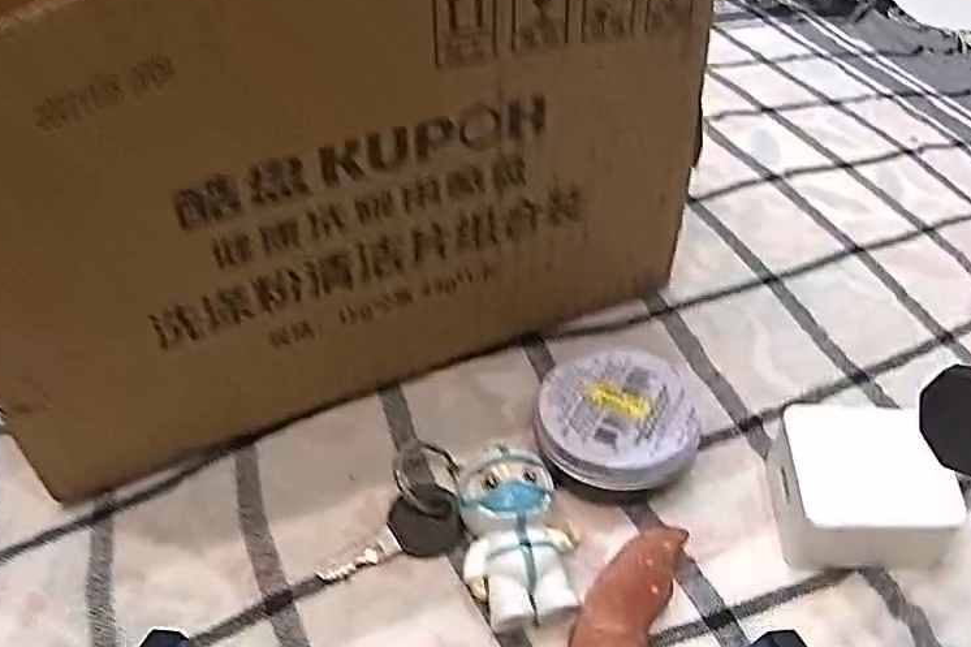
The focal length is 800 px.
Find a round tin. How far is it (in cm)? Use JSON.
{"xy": [613, 421], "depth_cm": 22.9}
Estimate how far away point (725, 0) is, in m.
0.523
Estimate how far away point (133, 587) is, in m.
0.217
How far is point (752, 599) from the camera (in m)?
0.211
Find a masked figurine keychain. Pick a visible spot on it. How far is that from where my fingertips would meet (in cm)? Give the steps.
Where the fingertips would meet: at (469, 638), depth ≈ 13.1 cm
Masked figurine keychain: at (505, 491), depth ≈ 20.7 cm
Forward = object depth - fingertip depth = 20.7 - 13.1 = 7.6 cm
Right of the fingertips ≈ 0.9 cm
Down from the fingertips ≈ -1.9 cm
Distance = sqrt(forward^2 + right^2 + down^2) = sqrt(7.6^2 + 0.9^2 + (-1.9)^2) = 7.9 cm
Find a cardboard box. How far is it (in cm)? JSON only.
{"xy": [223, 156], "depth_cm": 17.8}
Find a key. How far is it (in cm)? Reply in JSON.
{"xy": [418, 527], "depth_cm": 22.5}
